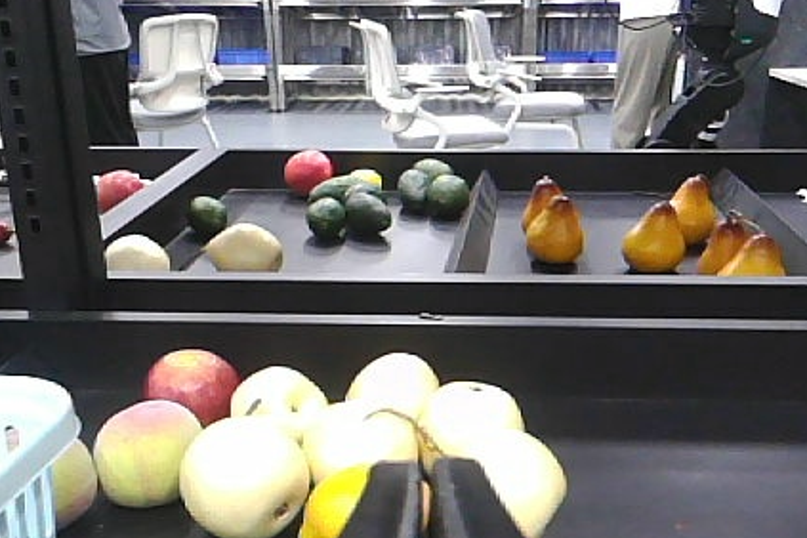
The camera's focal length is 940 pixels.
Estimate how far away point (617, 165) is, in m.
1.603
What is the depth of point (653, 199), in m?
1.567
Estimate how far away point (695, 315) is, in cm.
94.2
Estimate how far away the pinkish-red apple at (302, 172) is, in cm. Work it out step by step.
Actual size ≈ 8.0 cm
Opposite edges: (286, 185), (324, 156)
Size in the image = √((324 - 286)² + (185 - 156)²) = 48 px
Distance from the camera = focal length × actual size / size in the image = 940 × 8.0 / 48 = 156.7 cm
